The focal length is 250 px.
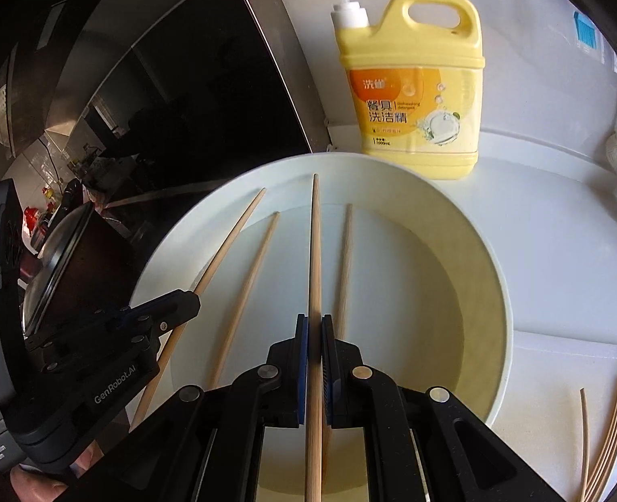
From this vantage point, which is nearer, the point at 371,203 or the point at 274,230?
the point at 371,203

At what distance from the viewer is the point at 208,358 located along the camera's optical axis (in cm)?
19.1

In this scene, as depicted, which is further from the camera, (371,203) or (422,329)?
(371,203)

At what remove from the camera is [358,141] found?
1.078ft

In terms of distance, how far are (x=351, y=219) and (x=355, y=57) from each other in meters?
0.154

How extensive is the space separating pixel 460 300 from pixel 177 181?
496 millimetres

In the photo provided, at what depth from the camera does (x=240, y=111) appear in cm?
26.4

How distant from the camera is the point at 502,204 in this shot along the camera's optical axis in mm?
212

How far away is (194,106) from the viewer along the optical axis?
0.884 ft

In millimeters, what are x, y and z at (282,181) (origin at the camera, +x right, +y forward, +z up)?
(-25, 238, 68)

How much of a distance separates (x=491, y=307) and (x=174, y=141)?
45.1 cm

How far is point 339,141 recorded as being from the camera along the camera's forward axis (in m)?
0.342

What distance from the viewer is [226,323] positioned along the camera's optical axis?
207mm

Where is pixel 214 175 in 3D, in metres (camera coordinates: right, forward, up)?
(-0.160, 0.389, 0.130)

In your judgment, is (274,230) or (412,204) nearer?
(412,204)

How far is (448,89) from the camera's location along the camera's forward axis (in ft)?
0.529

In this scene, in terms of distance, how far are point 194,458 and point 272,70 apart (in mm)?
295
